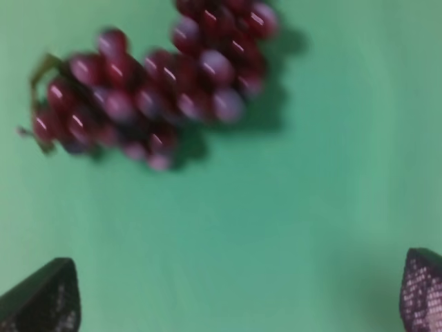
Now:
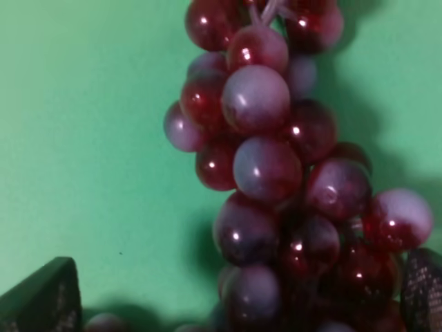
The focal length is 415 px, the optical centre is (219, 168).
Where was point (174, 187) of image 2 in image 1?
[167, 10]
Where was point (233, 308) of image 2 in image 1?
[182, 38]
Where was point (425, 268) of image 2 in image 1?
on the gripper
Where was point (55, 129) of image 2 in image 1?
out of view
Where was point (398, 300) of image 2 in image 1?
on the gripper
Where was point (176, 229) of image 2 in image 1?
[162, 33]
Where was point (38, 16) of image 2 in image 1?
out of view
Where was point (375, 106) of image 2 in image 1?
out of view
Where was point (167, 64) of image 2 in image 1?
out of view
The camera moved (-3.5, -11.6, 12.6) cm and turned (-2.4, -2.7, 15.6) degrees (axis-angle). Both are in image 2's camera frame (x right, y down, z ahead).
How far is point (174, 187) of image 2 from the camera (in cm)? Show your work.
Same point in image 1: (167, 10)
Lens distortion: small
Corrected for the turn = (167, 10) rotated by (2.4, 2.7, -15.6) degrees = (143, 9)
Disparity in y = 9 - 187 = -178 px
Pixels from centre = 9 - 168 = -159 px
Depth = (focal length · move down - pixels from centre · move ahead) / disparity = (415 · (-11.6) - (-159) · 12.6) / (-178) = (-4814 - (-2003.4)) / (-178) = -2810.6 / (-178) = 15.8 cm
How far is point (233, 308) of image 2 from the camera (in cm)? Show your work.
Same point in image 1: (182, 38)
Lens distortion: small
Corrected for the turn = (182, 38) rotated by (2.4, 2.7, -15.6) degrees = (165, 32)
Disparity in y = 32 - 308 = -276 px
Pixels from centre = 32 - 168 = -136 px
Depth = (focal length · move down - pixels from centre · move ahead) / disparity = (415 · (-11.6) - (-136) · 12.6) / (-276) = (-4814 - (-1713.6)) / (-276) = -3100.4 / (-276) = 11.2 cm
